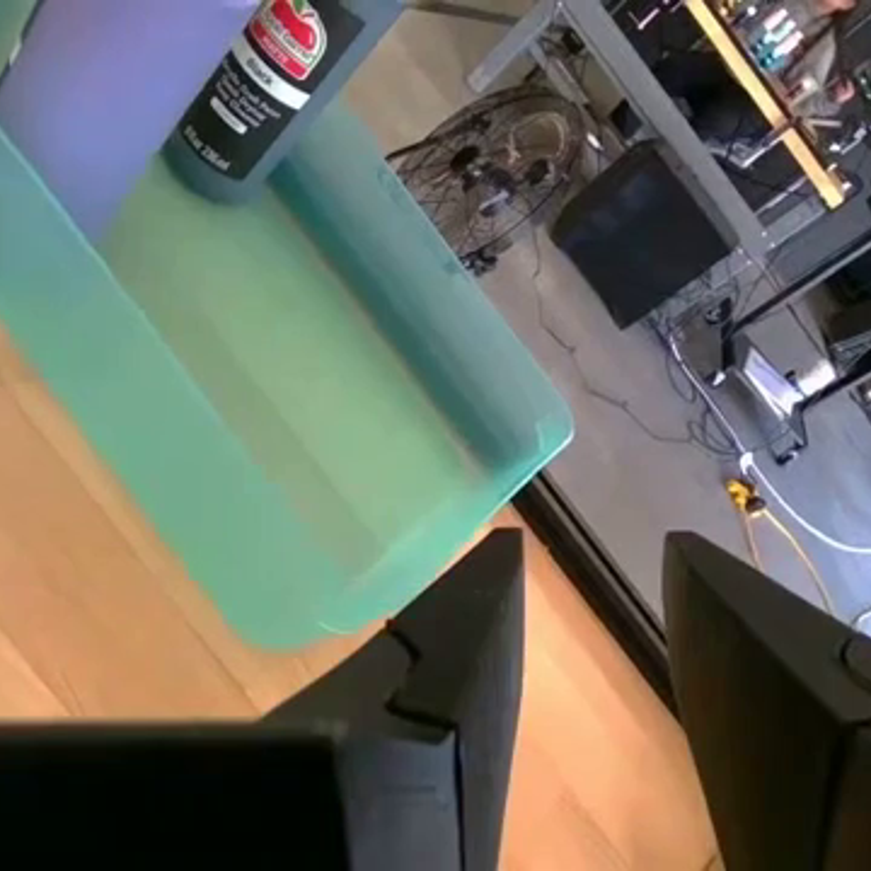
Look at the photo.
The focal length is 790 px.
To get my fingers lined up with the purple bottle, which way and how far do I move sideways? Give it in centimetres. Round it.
Compared with the fingertips, the purple bottle sits off to the side by 13 centimeters to the left.
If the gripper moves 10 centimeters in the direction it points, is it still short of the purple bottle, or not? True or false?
true
